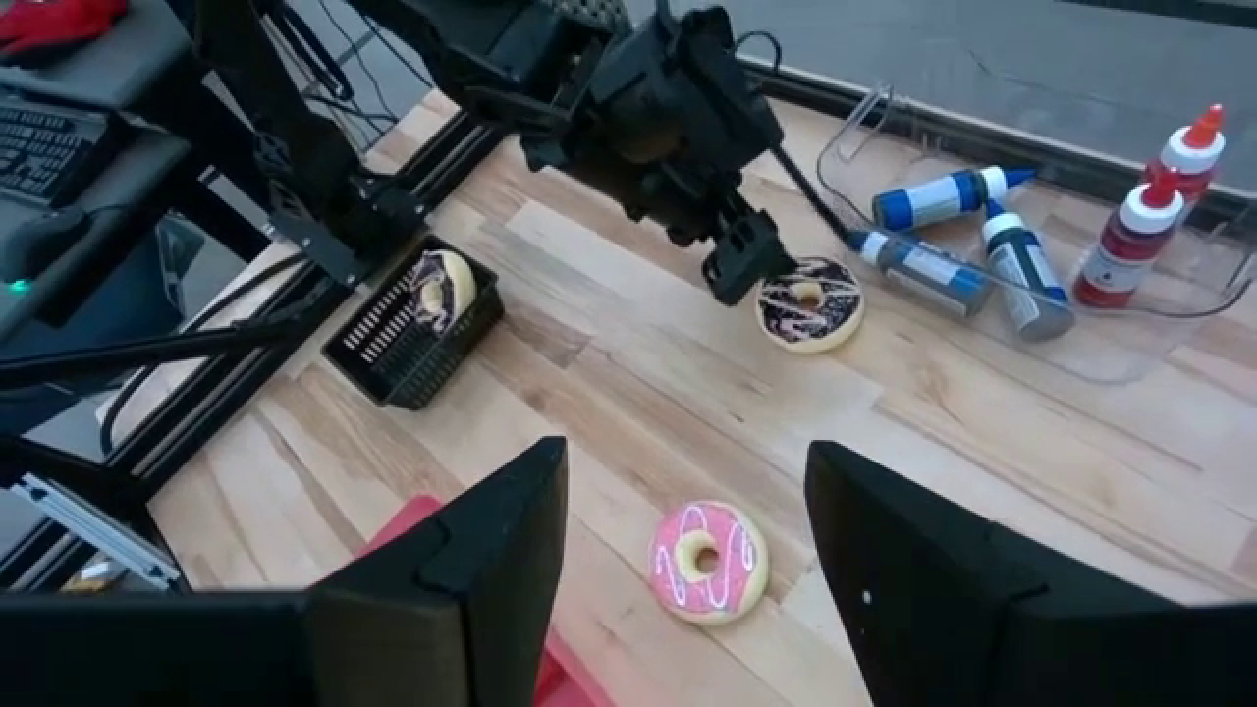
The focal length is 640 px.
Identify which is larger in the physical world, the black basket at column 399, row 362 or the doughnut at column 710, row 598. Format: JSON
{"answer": "black basket"}

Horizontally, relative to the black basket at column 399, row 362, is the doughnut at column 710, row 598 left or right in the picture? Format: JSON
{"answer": "right"}

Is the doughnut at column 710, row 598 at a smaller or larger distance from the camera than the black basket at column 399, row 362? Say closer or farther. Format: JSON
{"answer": "closer"}

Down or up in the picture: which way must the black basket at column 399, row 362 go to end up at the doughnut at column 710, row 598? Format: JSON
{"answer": "down"}

